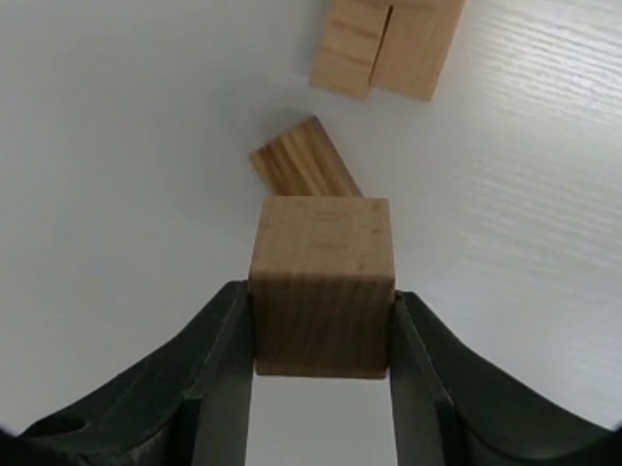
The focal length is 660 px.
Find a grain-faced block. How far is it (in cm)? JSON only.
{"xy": [321, 280], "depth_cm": 13.2}
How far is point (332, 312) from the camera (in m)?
0.136
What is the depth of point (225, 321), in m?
0.114
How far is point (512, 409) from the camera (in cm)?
7.7
